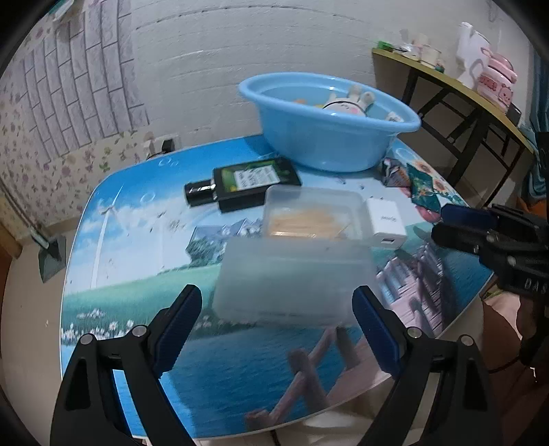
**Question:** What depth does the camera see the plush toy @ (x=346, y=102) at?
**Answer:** 284 mm

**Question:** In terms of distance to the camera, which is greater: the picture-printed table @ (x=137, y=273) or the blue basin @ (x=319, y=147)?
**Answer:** The blue basin

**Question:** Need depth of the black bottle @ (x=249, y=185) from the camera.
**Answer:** 204 mm

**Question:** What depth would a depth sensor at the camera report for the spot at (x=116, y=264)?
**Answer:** 167 mm

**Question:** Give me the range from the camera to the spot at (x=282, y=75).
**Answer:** 298 mm

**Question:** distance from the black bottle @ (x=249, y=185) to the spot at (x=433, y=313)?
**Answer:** 219 mm

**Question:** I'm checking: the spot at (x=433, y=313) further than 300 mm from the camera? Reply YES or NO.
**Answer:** NO

